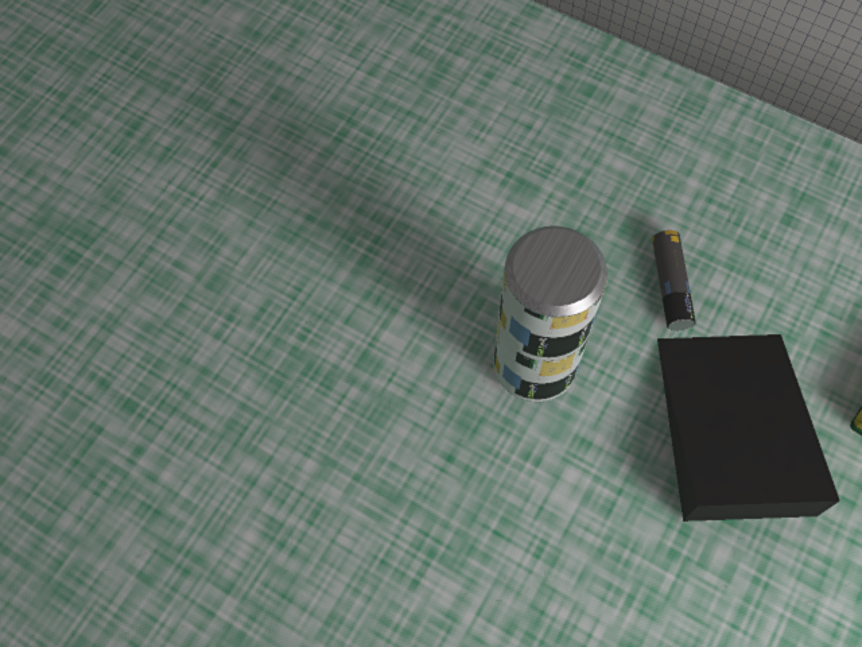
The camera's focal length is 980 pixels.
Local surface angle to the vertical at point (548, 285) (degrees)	90
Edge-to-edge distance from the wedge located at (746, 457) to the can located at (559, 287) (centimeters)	5
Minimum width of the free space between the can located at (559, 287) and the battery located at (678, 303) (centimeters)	6
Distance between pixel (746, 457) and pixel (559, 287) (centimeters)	17
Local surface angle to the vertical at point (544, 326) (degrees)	0
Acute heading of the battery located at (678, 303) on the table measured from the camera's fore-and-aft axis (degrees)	2
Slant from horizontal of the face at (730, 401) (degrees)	17
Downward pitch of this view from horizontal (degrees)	65
